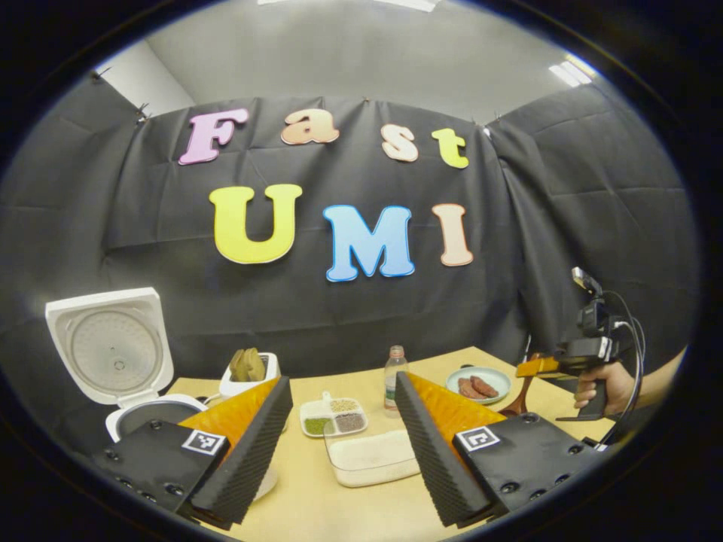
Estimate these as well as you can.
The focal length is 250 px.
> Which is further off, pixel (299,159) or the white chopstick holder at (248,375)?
Pixel (299,159)
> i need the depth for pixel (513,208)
100.3 cm
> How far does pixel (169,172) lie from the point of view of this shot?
68.2 cm
